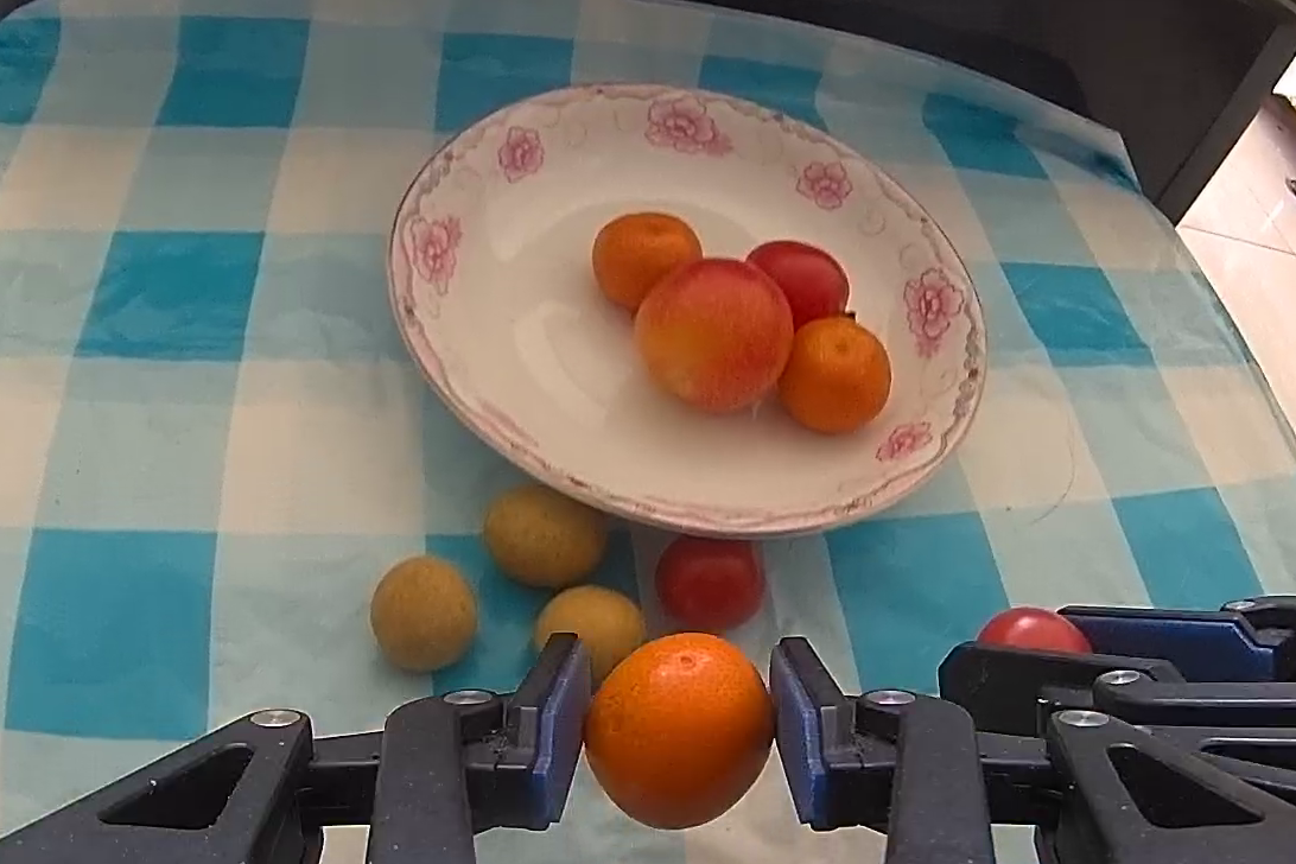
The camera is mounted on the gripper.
How far do you reckon the cloth near [91, 446] is from the small orange near [678, 730]? (Unit: inches) Just the number.
7.4
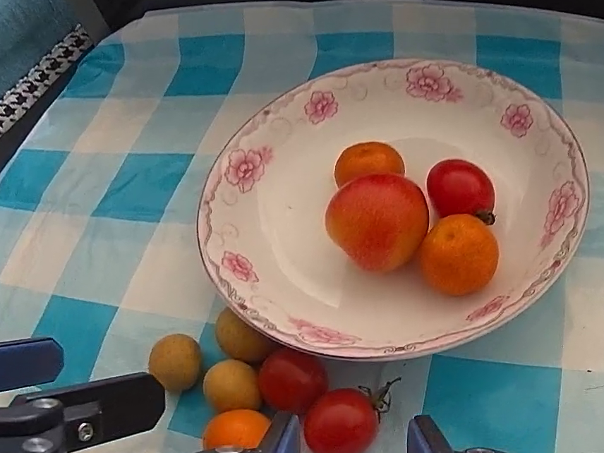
How far do you reckon the floral-rimmed white plate near [269, 255] is from the small orange mandarin near [458, 255]? (Unit: inches) Just the number.
3.7
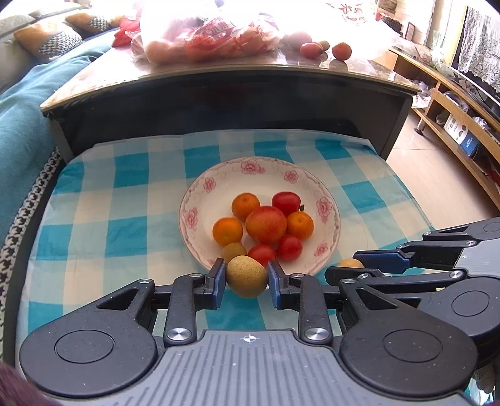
How far do you reckon the large red-orange fruit near [266, 223] is from the flowered plate near [207, 200]? (Unit: inches) Just the number.
3.5
